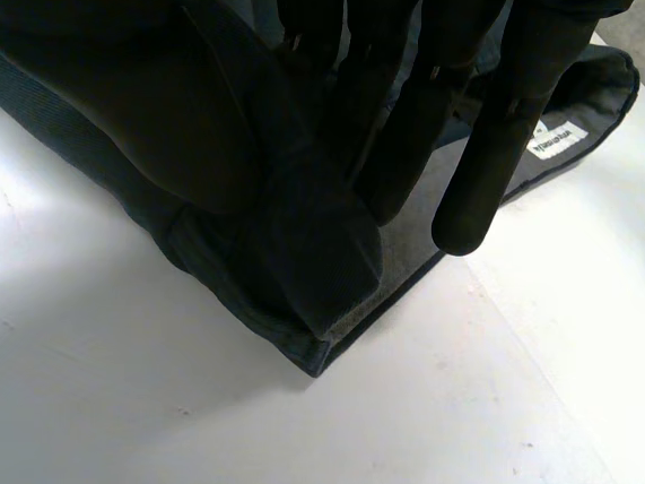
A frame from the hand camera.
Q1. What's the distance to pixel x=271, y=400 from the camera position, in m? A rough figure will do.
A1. Around 0.13 m.

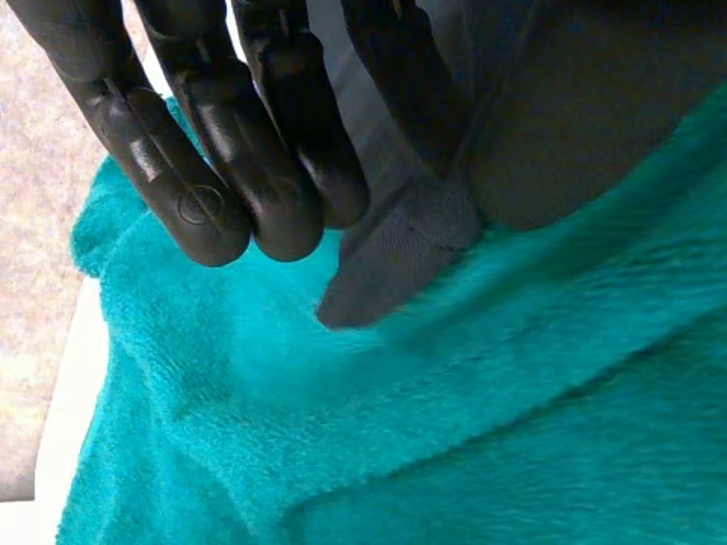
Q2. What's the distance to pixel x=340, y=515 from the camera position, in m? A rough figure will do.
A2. Around 0.17 m.

